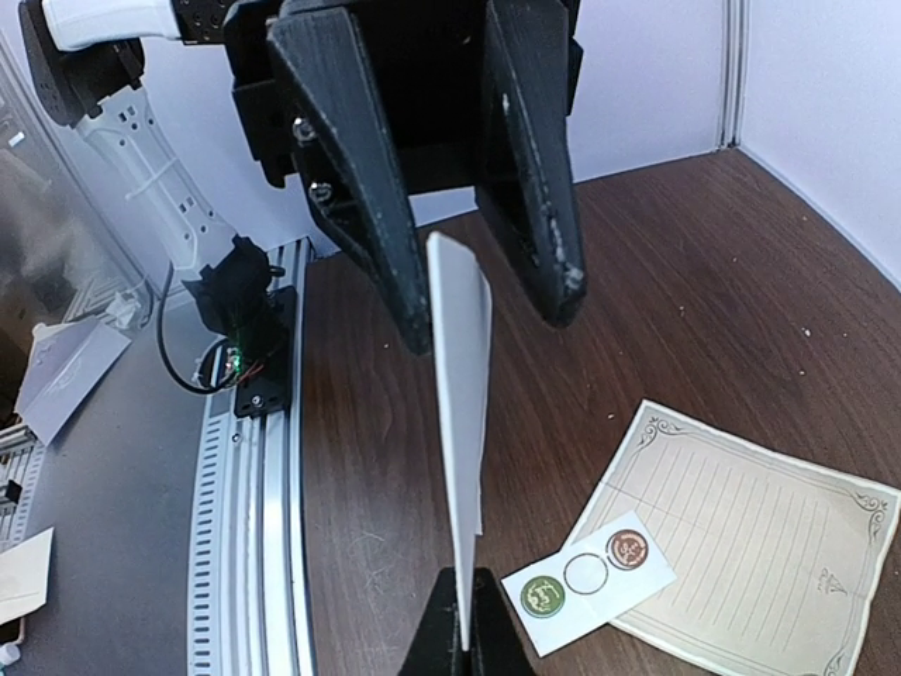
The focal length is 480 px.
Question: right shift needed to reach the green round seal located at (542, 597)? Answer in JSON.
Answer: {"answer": true}

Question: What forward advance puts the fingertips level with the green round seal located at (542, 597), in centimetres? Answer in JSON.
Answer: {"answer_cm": 14.5}

